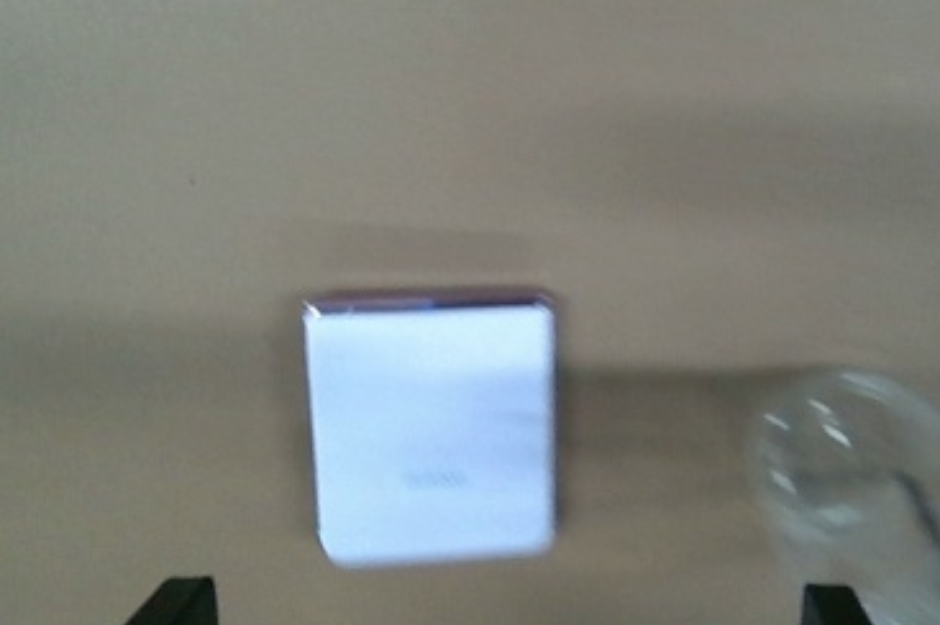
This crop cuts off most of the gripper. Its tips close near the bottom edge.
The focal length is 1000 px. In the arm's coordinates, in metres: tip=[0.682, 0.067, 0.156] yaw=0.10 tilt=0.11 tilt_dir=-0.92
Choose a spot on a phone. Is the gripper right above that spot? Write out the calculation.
Phone: pixel (429, 382)
Spot straight below the gripper: (518, 335)
Gap right in the image ≈ -0.029 m
Gap up in the image ≈ -0.014 m
Image right, in the arm's axes = (cos(yaw), sin(yaw)) = (cos(0.10), sin(0.10)) = (0.995, 0.100)
Image up, in the arm's axes = (-sin(yaw), cos(yaw)) = (-0.100, 0.995)
Move = gap right * image right + gap up * image up = -0.029 * (0.995, 0.100) + (-0.014) * (-0.100, 0.995) = (-0.027, -0.017) m
Goal = tip + move = (0.682, 0.067) + (-0.027, -0.017) = (0.655, 0.050) m
Distance to move = sqrt((-0.027)^2 + (-0.017)^2) = 0.032 m
Lined up (within 0.02 m)? 0.032 >= 0.02, so no
